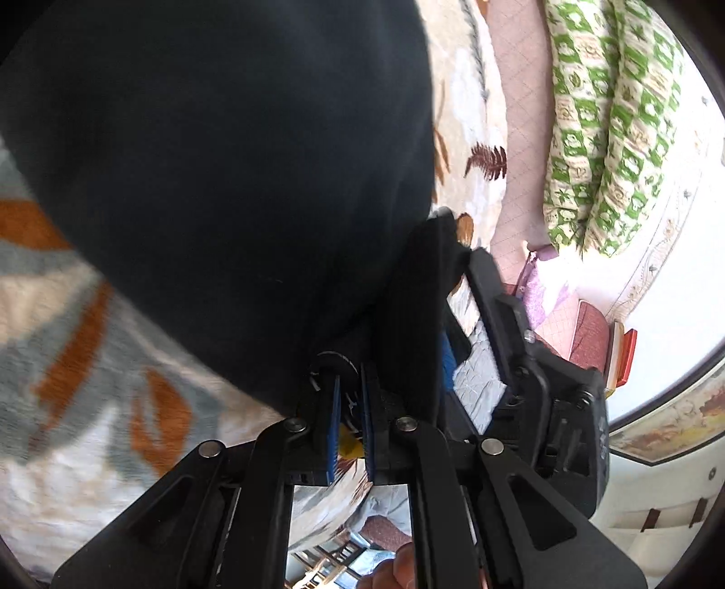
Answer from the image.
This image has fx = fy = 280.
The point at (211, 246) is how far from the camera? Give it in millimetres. ~73 mm
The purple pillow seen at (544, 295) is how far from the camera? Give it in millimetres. ~543 mm
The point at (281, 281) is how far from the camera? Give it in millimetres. ~99 mm
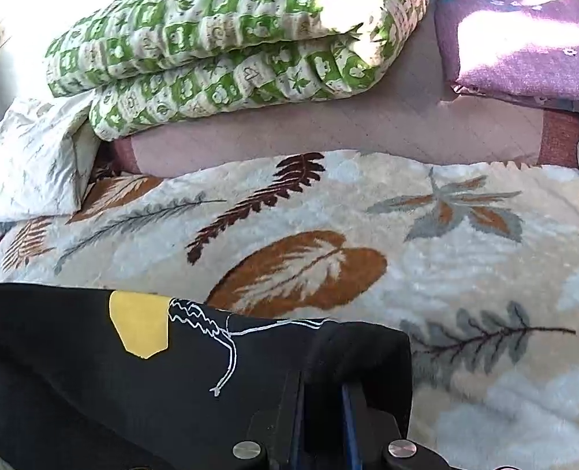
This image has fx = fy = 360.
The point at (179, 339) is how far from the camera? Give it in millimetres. ~158 mm
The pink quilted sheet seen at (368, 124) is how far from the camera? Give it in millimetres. ~436 mm
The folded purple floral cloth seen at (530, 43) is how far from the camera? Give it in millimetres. ~317 mm
